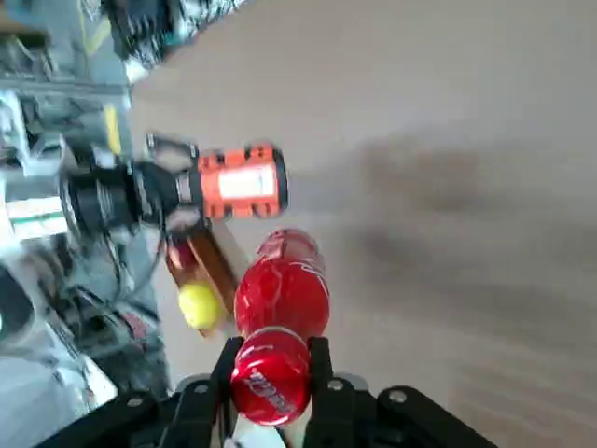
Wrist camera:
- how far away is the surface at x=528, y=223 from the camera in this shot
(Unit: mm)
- About 402 mm.
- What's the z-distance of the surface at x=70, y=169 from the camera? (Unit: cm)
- About 35.7 cm.
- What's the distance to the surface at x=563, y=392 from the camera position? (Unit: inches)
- About 15.9 in.
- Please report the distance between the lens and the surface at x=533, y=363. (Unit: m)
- About 0.422 m.
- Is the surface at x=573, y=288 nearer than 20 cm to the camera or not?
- No.
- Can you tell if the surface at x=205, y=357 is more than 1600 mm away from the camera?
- No.
